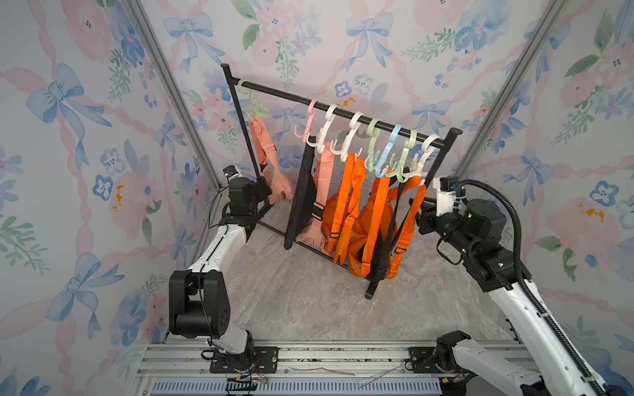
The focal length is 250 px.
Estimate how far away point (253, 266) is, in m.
0.968
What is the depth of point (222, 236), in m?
0.573
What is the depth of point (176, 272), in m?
0.463
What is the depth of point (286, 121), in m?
1.022
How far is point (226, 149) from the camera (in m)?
1.112
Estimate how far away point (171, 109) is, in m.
0.911
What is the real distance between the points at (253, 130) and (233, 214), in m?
0.288
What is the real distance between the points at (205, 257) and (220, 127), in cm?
70.4
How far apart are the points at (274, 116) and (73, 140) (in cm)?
62.4
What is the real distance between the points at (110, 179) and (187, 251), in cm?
46.2
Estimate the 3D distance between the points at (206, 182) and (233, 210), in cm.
61.7
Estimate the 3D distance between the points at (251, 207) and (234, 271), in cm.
36.3
